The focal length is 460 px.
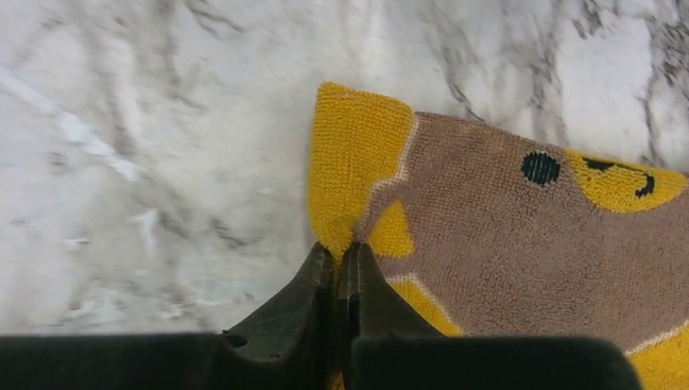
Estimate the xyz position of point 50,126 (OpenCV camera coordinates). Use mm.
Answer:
(-105, -24, 167)

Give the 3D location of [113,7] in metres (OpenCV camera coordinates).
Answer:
(-0.083, -0.067, 0.168)

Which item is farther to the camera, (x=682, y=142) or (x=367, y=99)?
(x=682, y=142)

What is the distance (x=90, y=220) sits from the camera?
169 mm

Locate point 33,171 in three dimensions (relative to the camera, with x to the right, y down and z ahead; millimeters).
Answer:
(-111, -8, 167)

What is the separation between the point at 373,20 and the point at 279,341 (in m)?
0.14

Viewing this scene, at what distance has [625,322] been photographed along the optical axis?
0.569 ft

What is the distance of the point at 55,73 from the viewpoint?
0.17m

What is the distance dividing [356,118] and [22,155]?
0.391 ft

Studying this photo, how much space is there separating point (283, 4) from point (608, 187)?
0.458ft

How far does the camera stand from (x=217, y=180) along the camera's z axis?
17.1 centimetres

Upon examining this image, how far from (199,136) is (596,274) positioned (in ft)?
0.52

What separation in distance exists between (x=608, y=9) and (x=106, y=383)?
21.0 centimetres

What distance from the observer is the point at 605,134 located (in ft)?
0.59

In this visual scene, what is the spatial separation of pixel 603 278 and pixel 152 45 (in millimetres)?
190

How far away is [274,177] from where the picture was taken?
0.565 ft

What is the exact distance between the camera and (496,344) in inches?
1.30

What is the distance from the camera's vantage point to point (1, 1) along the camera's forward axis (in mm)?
166

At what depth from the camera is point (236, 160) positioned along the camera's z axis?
17.1cm
